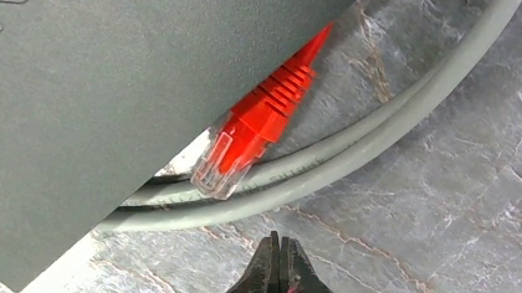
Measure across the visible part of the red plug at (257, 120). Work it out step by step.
Actual size ≈ 5.5 cm
Edges: (198, 189), (321, 47)
Apparent size = √((321 - 198)² + (189 - 47)²) = 188 px
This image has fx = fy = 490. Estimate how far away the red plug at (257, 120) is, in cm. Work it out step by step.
Depth = focal length × actual size / apparent size = 490 × 5.5 / 188 = 14.3 cm
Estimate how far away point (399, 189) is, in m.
0.155
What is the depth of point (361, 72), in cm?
13.8
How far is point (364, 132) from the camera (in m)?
0.141
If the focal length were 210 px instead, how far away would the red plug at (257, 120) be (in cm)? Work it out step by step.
Depth = focal length × actual size / apparent size = 210 × 5.5 / 188 = 6.1 cm
